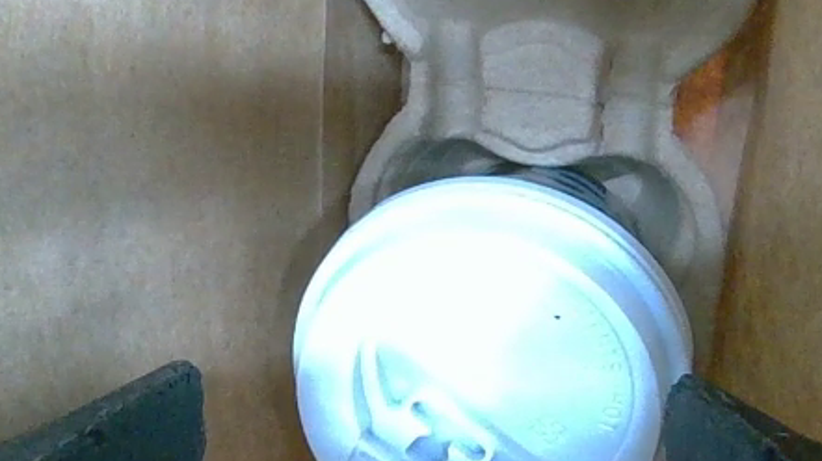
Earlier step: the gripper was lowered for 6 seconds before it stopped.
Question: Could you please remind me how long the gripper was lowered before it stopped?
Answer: 6 seconds

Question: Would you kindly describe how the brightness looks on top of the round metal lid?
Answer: The middle of the lid is overexposed and washed out to white by bright light.

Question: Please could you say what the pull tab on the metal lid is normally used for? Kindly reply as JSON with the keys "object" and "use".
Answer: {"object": "pull tab", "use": "opening the can"}

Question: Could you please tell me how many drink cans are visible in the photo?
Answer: There is one drink can visible.

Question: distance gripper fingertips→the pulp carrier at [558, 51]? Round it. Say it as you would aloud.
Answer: Ten centimetres

